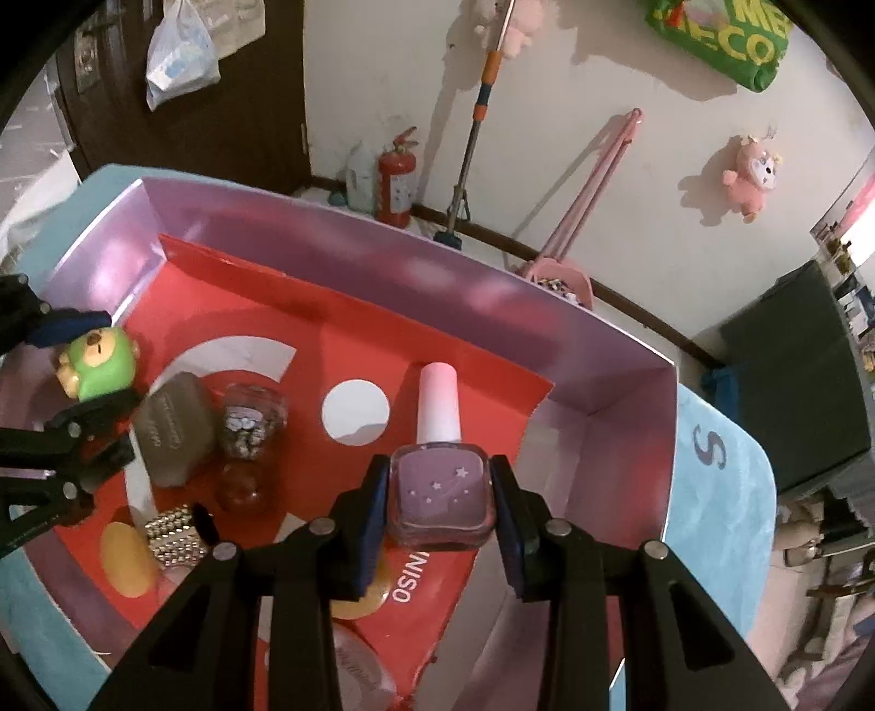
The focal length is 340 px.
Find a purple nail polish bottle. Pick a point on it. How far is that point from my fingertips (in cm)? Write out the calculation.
Where the fingertips would meet: pixel (441, 471), depth ≈ 12.9 cm
Purple nail polish bottle: pixel (442, 505), depth ≈ 10.2 cm
Forward = object depth - fingertip depth = 10.2 - 12.9 = -2.7 cm
Right of the fingertips ≈ 0.0 cm
Down from the fingertips ≈ 0.4 cm
Distance = √(forward² + right² + down²) = √((-2.7)² + 0.0² + 0.4²) = 2.7 cm
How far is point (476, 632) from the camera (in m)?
0.119
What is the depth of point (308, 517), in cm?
13.0
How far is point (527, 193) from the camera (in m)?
0.939
